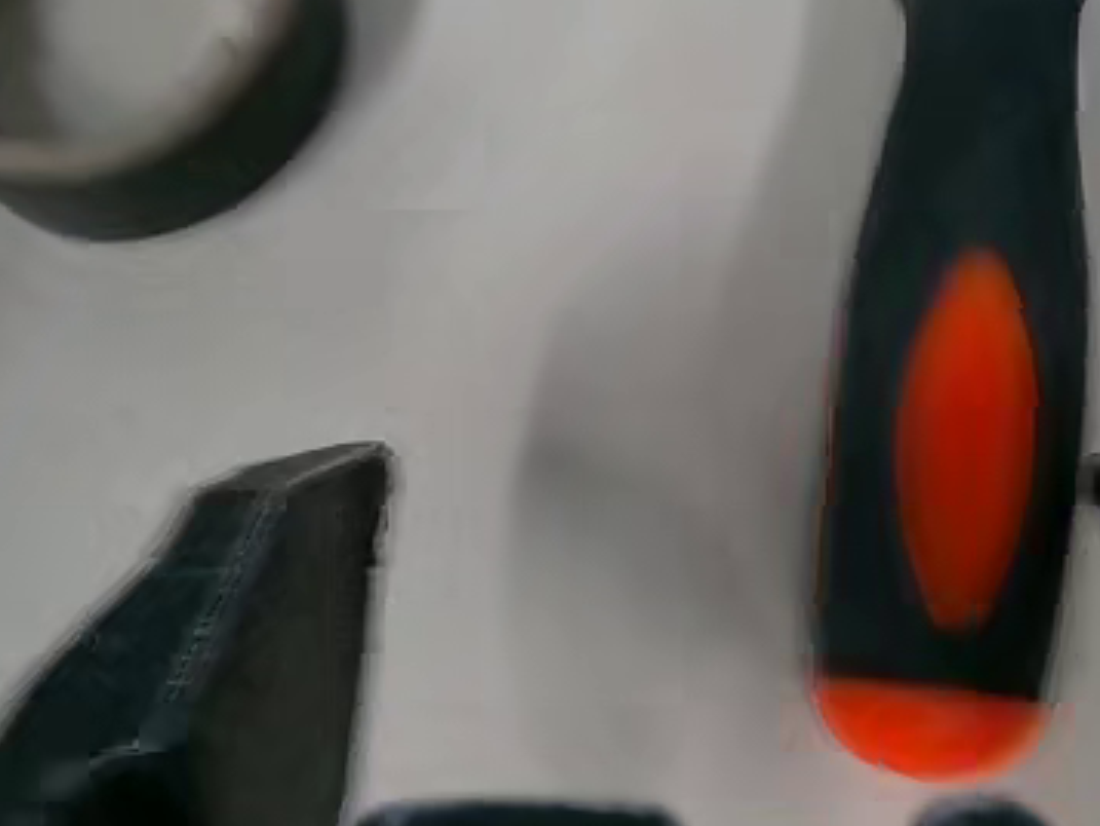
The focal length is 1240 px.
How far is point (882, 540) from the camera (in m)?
0.11
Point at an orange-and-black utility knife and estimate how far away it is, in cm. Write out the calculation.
Pixel: (959, 380)
Edges: (857, 249), (1087, 270)
Span in pixels = sqrt((1087 - 857)^2 + (270 - 249)^2) = 231 px
Real span: about 2.2 cm
Distance = focal length * real span / span in pixels = 1240 * 2.2 / 231 = 11.8 cm
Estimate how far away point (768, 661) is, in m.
0.12
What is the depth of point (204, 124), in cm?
12.7
